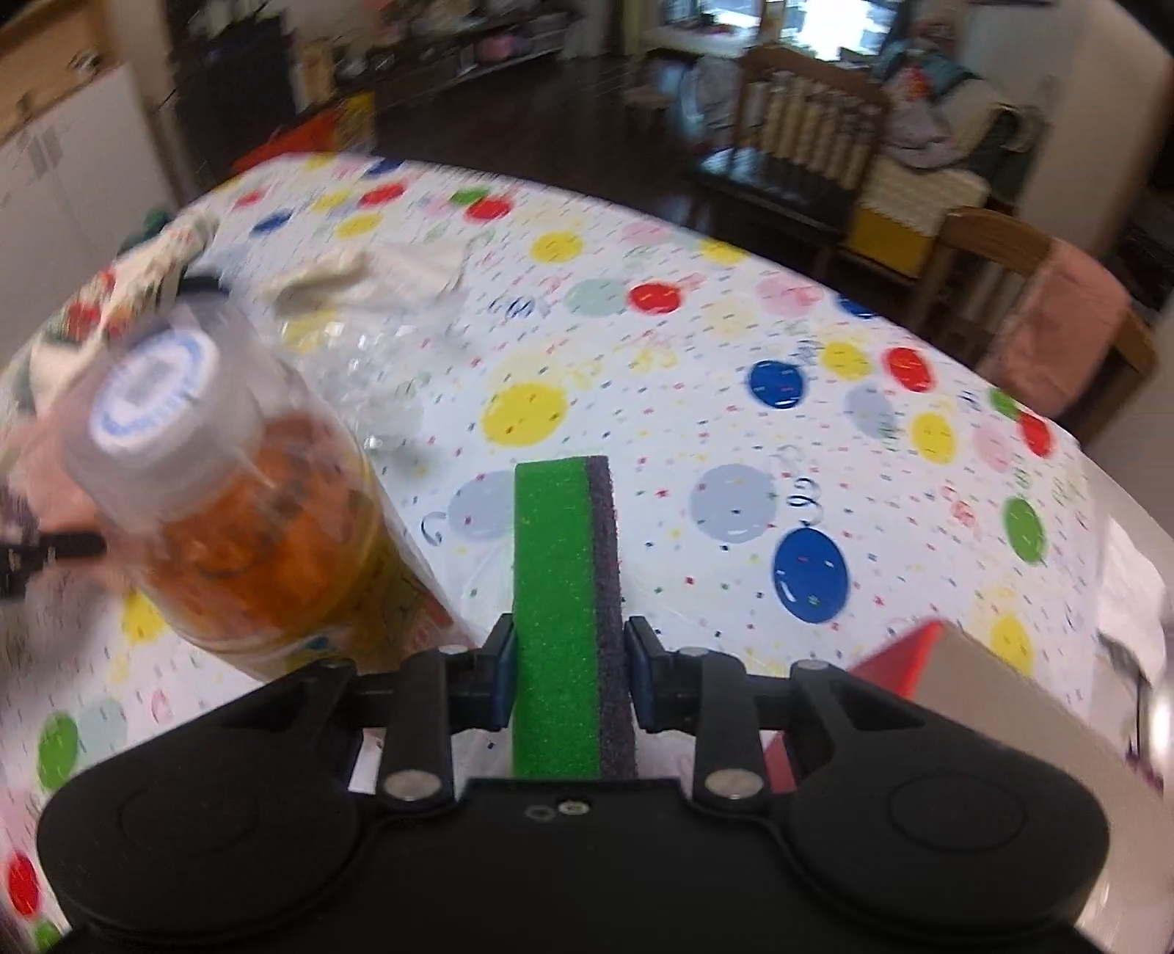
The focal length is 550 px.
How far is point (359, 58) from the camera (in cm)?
201.8
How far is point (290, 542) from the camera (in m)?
0.090
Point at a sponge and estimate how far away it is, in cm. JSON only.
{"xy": [572, 710], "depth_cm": 11.7}
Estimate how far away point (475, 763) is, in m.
0.202
